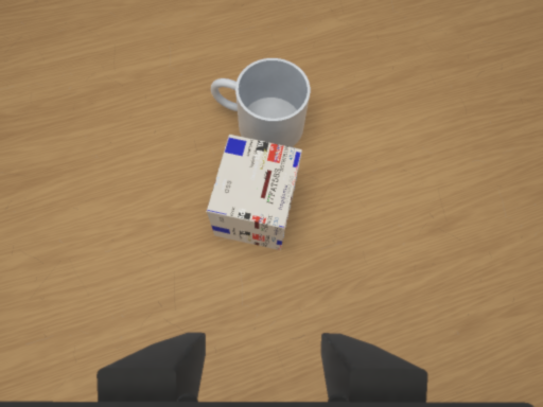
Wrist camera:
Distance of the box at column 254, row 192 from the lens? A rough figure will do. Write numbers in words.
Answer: Forty-six centimetres.
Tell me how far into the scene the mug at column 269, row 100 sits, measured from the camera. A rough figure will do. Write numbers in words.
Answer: Fifty-nine centimetres.
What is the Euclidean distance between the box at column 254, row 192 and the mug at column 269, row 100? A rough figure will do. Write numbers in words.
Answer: Nineteen centimetres.
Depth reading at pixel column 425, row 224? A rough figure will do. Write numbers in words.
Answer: Fifty-four centimetres.
